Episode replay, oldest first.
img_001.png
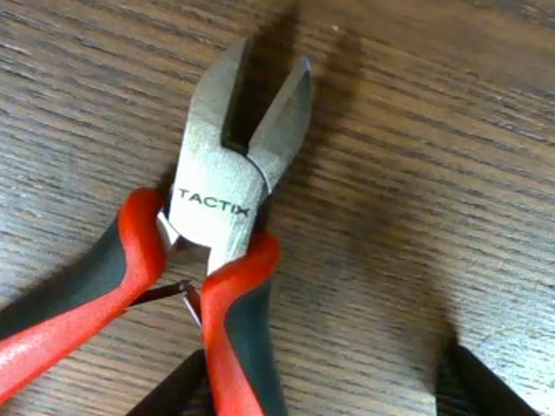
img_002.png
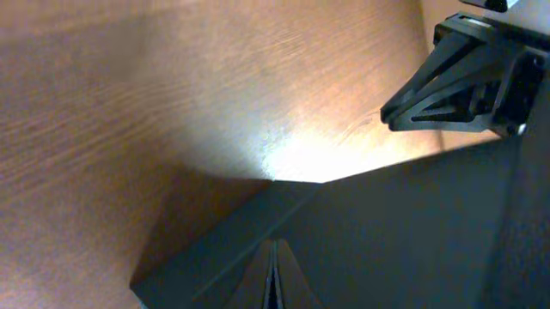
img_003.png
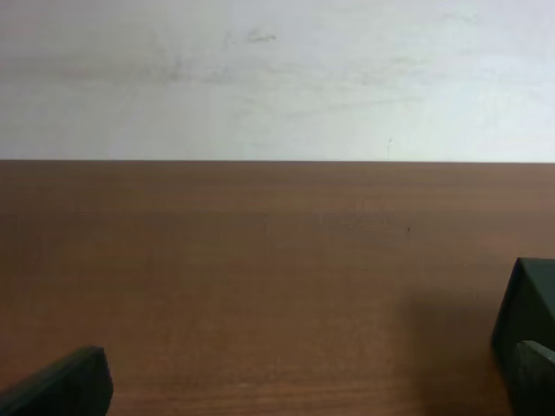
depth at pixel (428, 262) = 408 mm
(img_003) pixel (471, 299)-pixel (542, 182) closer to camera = Pixel (471, 299)
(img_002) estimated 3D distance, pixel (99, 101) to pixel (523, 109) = 326 mm
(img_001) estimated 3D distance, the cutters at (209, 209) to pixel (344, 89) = 26 mm
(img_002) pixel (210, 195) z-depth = 308 mm
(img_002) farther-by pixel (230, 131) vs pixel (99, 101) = 92 mm
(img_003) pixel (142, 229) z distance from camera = 472 mm
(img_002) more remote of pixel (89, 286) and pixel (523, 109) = Pixel (89, 286)
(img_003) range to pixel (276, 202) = 520 mm
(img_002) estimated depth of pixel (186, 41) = 287 mm
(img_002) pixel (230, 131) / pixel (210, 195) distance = 76 mm
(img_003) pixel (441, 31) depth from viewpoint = 538 mm
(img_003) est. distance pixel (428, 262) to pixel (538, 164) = 337 mm
